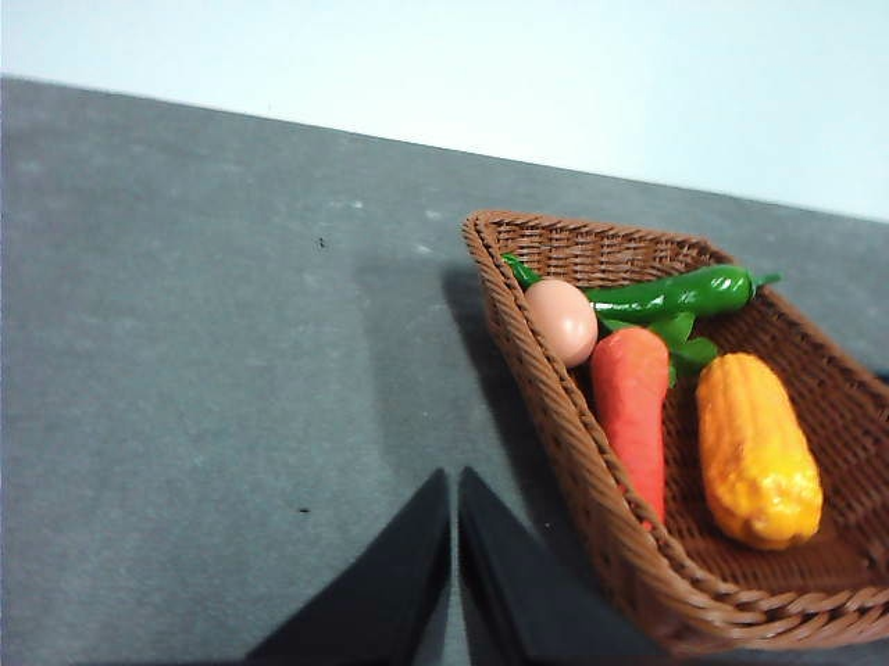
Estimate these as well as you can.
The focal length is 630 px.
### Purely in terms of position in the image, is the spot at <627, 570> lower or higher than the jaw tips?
In the image, the spot at <627, 570> appears lower than the jaw tips.

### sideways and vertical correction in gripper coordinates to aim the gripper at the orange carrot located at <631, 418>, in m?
To line the gripper up with the orange carrot located at <631, 418> in its own frame, it should move 0.082 m right and 0.071 m down.

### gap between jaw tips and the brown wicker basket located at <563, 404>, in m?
Roughly 0.141 m.

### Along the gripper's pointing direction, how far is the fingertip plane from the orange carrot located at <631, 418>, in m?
Around 0.161 m forward.

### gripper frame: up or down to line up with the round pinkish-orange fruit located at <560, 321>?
Move down.

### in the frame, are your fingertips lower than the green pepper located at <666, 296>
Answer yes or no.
Yes.

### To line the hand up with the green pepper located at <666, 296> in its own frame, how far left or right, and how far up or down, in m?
In the end effector's frame, pointing the fingers straight at the green pepper located at <666, 296> calls for a shift of 0.136 m right and 0.050 m down.

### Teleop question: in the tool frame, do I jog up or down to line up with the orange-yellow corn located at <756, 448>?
In the gripper's own frame, pointing straight at the orange-yellow corn located at <756, 448> requires the gripper to move down.

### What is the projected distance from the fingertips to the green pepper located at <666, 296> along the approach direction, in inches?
11.3 in along the approach axis.

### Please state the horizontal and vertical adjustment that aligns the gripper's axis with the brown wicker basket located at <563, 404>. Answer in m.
It's 0.043 m right and 0.046 m down in the gripper's frame.

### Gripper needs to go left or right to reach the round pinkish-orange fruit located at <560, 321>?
That's right.

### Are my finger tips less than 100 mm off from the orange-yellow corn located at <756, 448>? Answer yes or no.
no

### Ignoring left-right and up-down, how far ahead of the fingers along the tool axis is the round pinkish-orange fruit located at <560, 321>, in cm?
22.9 cm or so.

